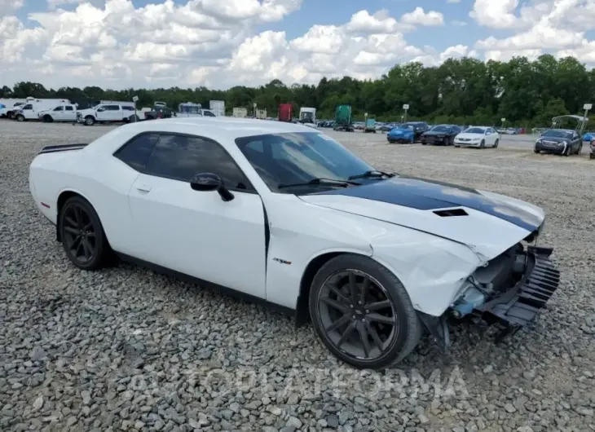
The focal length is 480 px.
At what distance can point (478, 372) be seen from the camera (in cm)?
312

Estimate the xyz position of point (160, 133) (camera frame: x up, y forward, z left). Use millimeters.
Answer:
(710, 4148, 1172)

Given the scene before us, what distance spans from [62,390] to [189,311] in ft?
4.00

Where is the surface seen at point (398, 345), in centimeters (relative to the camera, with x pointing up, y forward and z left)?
(-77, 288, -60)

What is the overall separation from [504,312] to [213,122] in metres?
2.71

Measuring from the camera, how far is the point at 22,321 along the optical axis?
3621 mm

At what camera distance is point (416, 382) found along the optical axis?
2.98m

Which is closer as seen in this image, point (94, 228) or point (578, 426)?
point (578, 426)

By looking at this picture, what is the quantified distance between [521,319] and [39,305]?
356cm

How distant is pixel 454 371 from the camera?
3.12m

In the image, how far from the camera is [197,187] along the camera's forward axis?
3299 millimetres

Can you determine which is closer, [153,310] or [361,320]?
[361,320]

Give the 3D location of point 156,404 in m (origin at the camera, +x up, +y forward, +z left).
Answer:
(-1.05, 2.68, 0.78)

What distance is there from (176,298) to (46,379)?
134cm

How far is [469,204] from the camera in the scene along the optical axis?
331cm

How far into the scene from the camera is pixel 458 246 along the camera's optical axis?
2.70 metres

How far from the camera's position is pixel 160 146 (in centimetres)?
408

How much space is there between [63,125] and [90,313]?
35925 millimetres

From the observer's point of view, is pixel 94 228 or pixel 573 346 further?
pixel 94 228

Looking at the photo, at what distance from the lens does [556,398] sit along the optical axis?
2.85 meters

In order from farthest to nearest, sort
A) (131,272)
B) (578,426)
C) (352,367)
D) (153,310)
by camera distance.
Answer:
(131,272) → (153,310) → (352,367) → (578,426)

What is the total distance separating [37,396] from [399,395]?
2.07m

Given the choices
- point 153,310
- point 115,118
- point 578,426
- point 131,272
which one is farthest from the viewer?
point 115,118
